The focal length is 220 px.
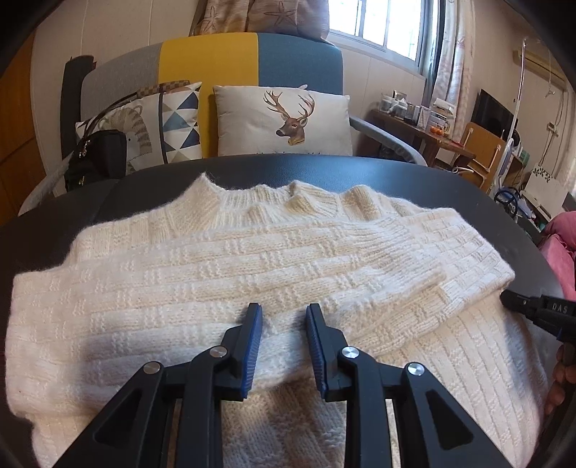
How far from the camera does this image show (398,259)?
0.502ft

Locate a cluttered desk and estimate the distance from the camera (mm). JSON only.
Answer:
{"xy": [417, 122], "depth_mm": 880}

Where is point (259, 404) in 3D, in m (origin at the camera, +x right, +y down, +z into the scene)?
(-0.012, 0.076, 0.092)

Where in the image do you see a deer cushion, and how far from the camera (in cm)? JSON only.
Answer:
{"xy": [284, 122], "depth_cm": 63.7}

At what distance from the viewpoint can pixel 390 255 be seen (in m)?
0.16

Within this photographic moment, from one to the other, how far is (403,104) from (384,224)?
3.995ft

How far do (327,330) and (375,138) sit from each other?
80.9 cm

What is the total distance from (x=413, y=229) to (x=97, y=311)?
275 millimetres

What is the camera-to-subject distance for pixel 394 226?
0.599 feet

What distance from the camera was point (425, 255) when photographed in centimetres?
15.5

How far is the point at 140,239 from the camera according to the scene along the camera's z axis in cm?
16.0

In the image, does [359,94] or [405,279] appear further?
[359,94]

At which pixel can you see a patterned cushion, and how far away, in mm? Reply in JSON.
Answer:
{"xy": [169, 130], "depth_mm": 544}

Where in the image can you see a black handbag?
(97, 158)

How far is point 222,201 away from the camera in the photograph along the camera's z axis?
213 millimetres

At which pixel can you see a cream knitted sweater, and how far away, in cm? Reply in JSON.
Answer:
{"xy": [251, 259], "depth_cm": 14.0}

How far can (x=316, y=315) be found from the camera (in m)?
0.10

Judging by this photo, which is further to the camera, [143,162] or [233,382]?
[143,162]

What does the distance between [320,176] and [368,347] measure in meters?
0.26

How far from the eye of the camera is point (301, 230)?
0.17 metres

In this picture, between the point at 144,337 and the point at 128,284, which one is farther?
the point at 128,284

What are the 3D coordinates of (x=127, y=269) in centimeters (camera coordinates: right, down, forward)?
(-10.7, 1.2, 12.4)
